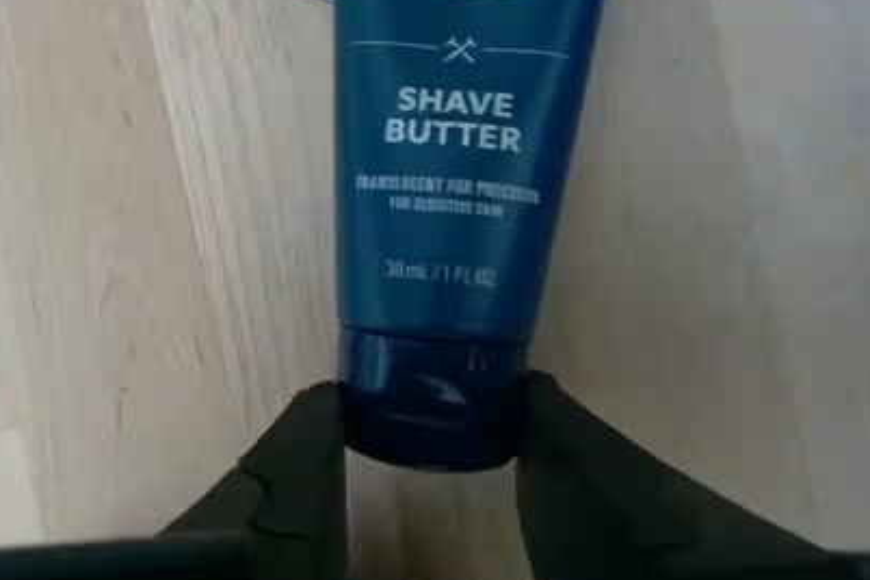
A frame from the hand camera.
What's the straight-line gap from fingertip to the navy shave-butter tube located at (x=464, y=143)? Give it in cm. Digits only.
4.3
